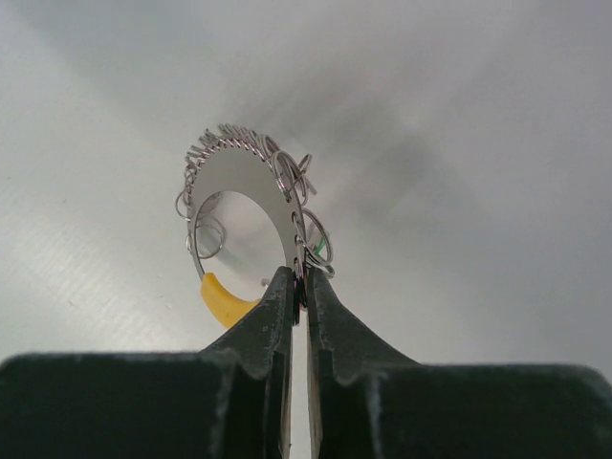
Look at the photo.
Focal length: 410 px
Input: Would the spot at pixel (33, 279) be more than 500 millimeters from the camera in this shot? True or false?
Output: false
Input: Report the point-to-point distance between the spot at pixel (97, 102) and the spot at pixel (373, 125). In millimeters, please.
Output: The vector from the spot at pixel (97, 102) to the spot at pixel (373, 125) has a length of 174 millimeters.
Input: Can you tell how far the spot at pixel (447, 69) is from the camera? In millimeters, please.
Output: From the viewpoint of this photo, the spot at pixel (447, 69) is 261 millimeters away.
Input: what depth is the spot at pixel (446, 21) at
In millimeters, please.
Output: In this image, the depth of the spot at pixel (446, 21) is roughly 260 millimeters.
